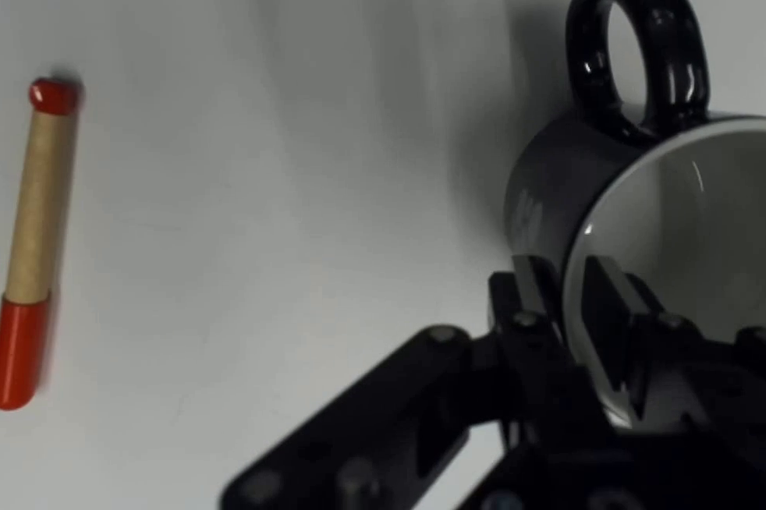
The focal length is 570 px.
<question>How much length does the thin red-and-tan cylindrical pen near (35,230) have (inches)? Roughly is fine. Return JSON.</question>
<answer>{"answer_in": 5}</answer>
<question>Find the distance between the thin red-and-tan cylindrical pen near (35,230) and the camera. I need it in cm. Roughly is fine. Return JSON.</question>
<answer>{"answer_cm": 22}</answer>
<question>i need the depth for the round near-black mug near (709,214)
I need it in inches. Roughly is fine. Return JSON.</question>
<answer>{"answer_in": 9}</answer>
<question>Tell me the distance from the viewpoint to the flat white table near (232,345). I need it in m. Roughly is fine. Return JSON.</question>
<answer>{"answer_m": 0.25}</answer>
